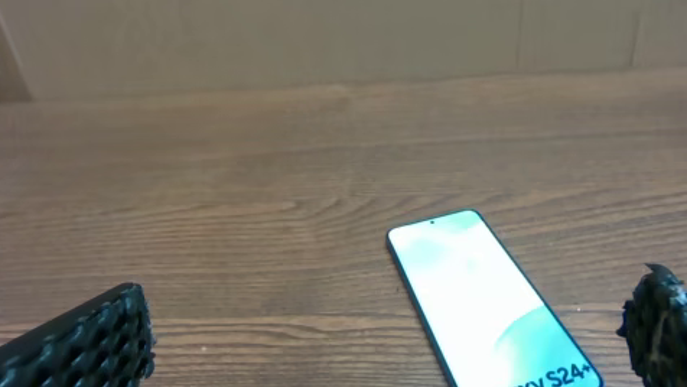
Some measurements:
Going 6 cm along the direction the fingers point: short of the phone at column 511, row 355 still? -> yes
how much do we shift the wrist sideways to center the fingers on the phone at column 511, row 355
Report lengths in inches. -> Looks like 2.9 in to the right.
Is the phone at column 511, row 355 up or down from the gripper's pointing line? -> Go down.
